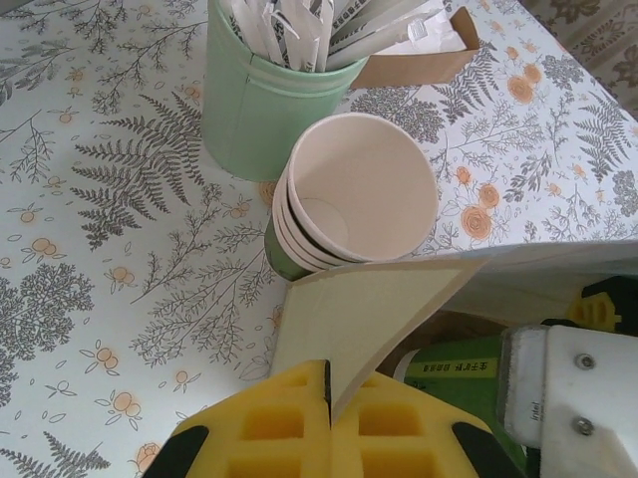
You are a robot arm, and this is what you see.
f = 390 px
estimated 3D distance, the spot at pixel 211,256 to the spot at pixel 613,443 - 0.285m
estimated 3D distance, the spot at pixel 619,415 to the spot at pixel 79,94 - 0.411m
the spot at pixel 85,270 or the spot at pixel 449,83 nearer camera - the spot at pixel 85,270
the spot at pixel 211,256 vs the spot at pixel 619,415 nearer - the spot at pixel 619,415
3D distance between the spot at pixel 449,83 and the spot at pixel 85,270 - 0.437m
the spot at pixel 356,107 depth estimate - 0.420m
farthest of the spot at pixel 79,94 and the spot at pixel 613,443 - the spot at pixel 79,94
